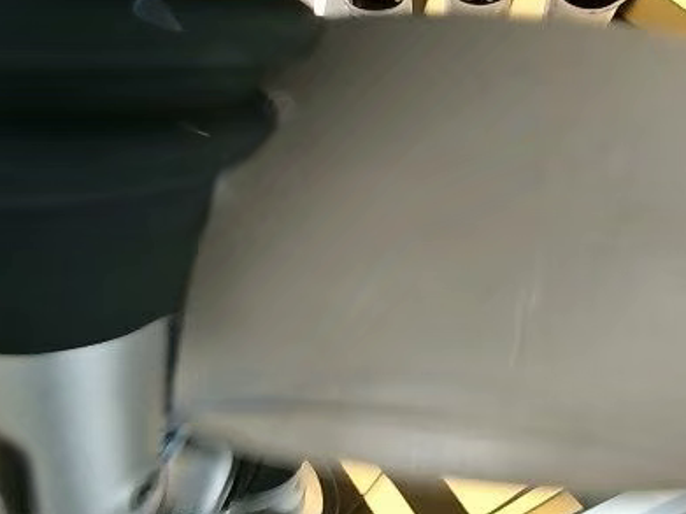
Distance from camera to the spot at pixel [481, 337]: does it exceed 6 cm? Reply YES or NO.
YES
